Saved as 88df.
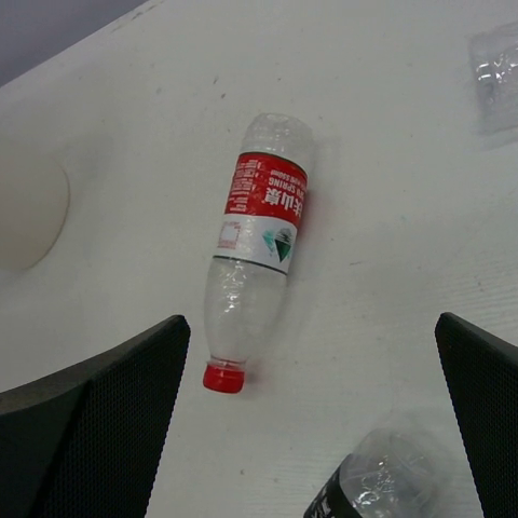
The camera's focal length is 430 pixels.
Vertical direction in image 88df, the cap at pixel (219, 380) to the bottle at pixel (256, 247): up.
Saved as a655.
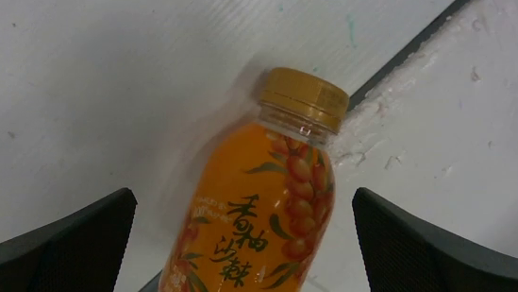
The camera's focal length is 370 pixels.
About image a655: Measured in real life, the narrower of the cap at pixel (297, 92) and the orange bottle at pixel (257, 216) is the cap.
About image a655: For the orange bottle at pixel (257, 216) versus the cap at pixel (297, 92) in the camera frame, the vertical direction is down.
